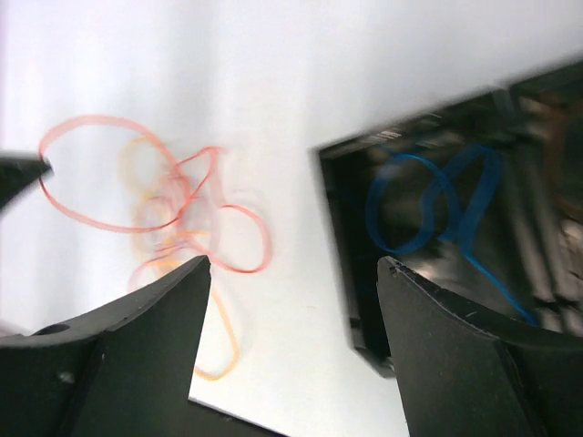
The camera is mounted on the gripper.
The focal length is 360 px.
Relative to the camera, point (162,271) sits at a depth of 44.6 centimetres.
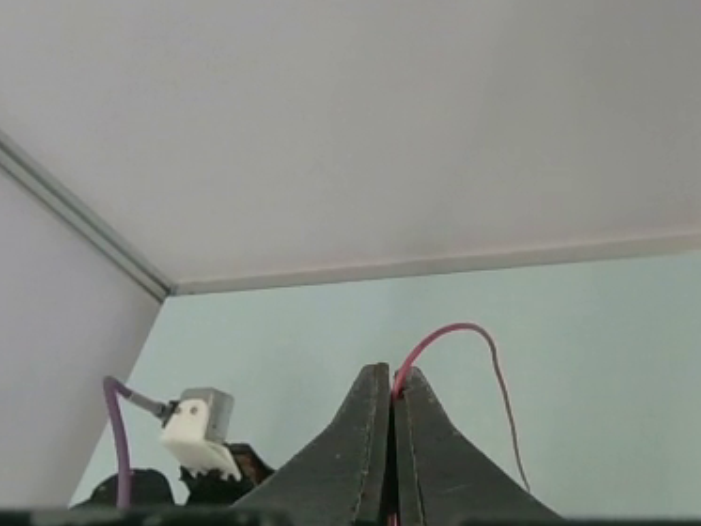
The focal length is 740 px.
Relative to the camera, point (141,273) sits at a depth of 115.4 centimetres.
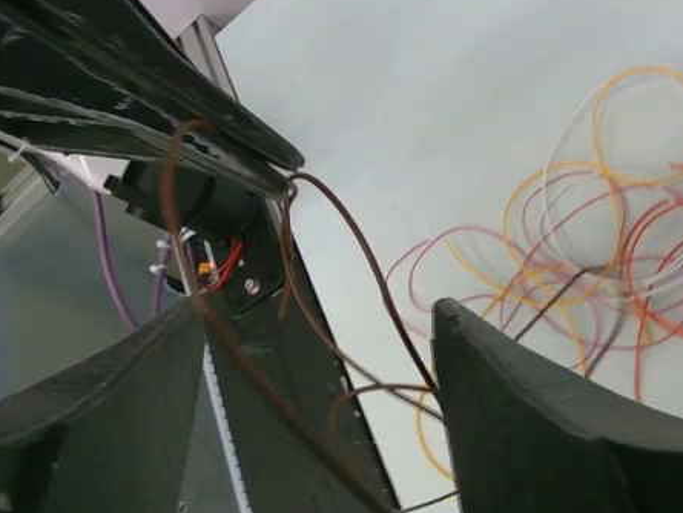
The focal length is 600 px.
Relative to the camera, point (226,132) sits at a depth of 13.9 centimetres.
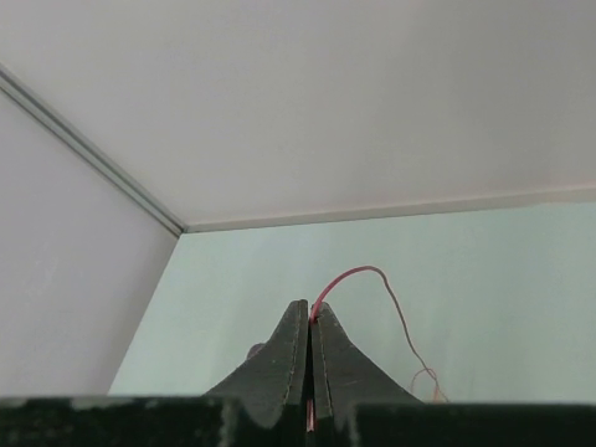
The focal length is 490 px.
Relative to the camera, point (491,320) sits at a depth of 64.4 centimetres.
